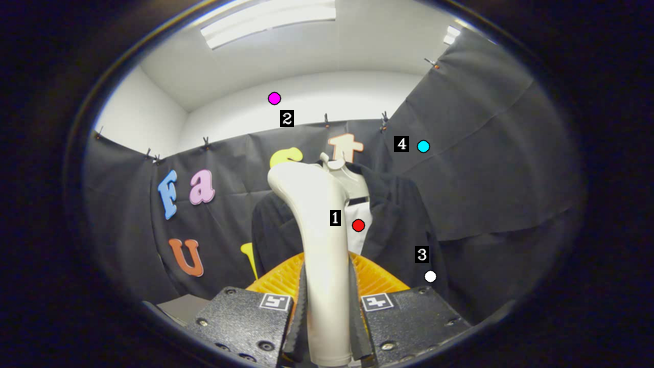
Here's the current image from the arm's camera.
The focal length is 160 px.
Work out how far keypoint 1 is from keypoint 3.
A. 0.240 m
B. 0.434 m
A
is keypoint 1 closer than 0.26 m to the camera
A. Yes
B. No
B
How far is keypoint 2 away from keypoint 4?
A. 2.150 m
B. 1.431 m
B
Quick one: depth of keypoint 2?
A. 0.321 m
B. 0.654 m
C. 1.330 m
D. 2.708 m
C
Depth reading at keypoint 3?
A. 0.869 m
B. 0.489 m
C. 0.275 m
C
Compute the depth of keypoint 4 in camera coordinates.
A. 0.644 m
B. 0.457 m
A
